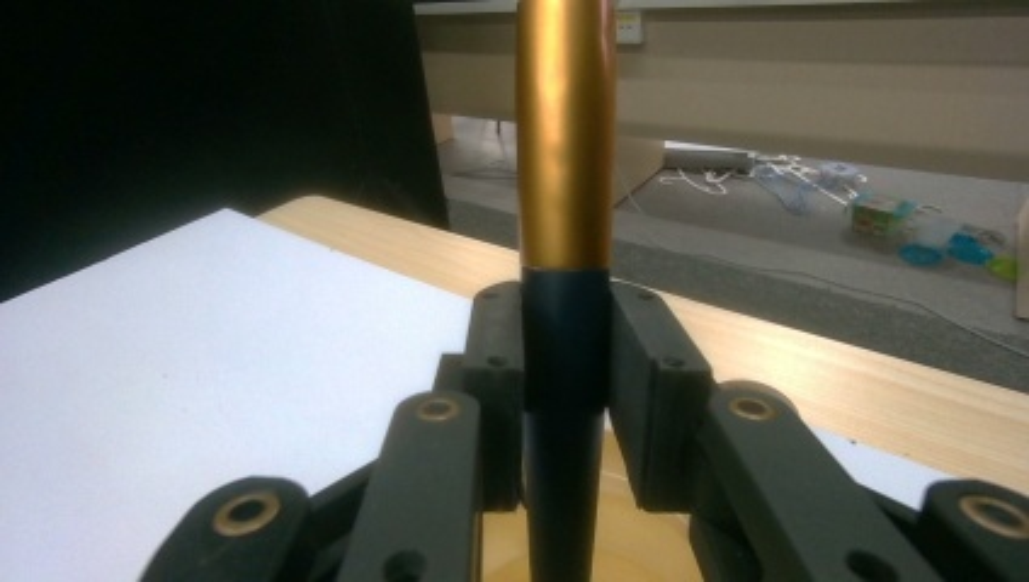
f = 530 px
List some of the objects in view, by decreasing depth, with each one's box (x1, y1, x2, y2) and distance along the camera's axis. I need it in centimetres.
- green box: [849, 194, 915, 238], 173.5 cm
- blue plastic object: [898, 245, 944, 267], 165.8 cm
- blue plastic object: [949, 233, 993, 264], 161.8 cm
- white paper sheet: [0, 211, 942, 582], 34.9 cm

